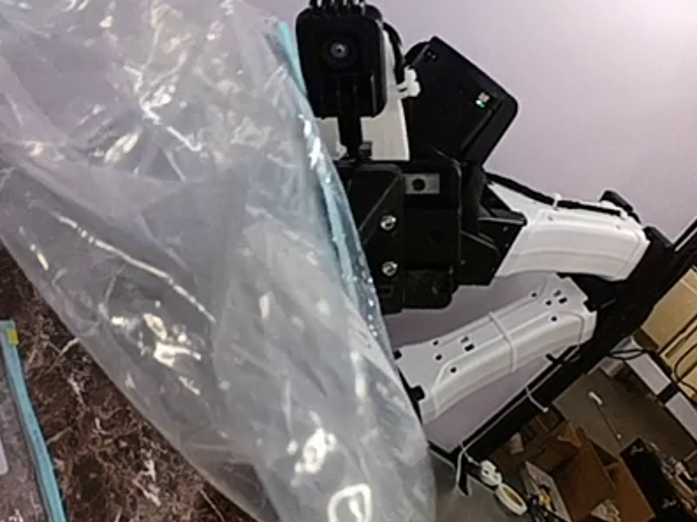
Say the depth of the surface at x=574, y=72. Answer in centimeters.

Maybe 64.0 cm.

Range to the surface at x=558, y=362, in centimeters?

Close to 76.7 cm.

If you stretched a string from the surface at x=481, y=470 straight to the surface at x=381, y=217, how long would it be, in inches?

Approximately 27.6 in.

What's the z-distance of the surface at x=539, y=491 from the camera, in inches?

The depth is 121.5 in.

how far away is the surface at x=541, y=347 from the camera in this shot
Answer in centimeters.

Maybe 54.5 cm.

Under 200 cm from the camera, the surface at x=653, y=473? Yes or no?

no

